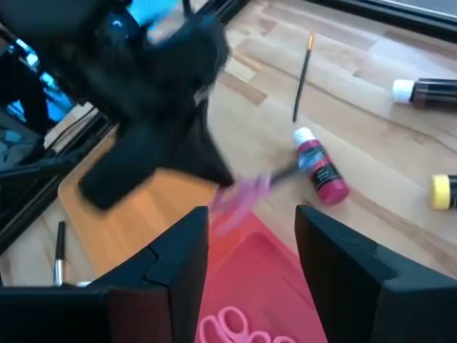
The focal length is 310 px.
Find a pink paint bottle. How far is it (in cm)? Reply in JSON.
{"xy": [330, 185], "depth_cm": 33.9}
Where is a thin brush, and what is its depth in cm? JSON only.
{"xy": [311, 37], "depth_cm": 49.3}
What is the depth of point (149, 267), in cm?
6.3
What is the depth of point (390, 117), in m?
0.379
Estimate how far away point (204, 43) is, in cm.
21.1
